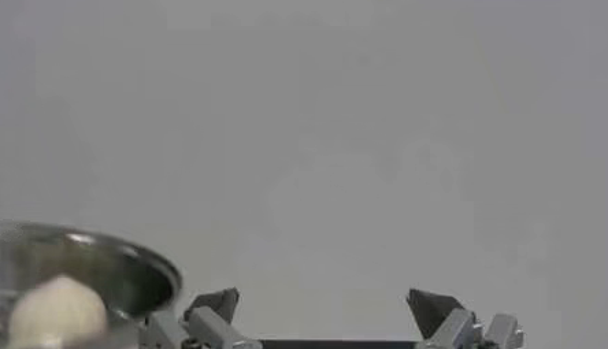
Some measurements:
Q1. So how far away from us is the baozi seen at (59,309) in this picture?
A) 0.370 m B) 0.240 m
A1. A)

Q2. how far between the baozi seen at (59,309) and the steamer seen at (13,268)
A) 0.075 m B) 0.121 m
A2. B)

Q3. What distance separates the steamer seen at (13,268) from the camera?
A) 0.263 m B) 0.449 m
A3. B)

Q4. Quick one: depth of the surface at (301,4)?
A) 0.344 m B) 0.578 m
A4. B)

